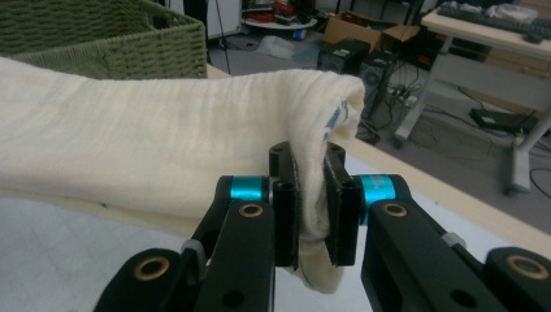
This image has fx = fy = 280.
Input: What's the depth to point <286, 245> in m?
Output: 0.079
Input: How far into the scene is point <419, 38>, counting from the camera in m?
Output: 2.474
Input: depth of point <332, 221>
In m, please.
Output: 0.085
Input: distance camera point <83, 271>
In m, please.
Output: 0.242
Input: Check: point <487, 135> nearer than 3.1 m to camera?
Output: Yes
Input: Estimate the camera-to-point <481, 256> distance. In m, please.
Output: 0.293
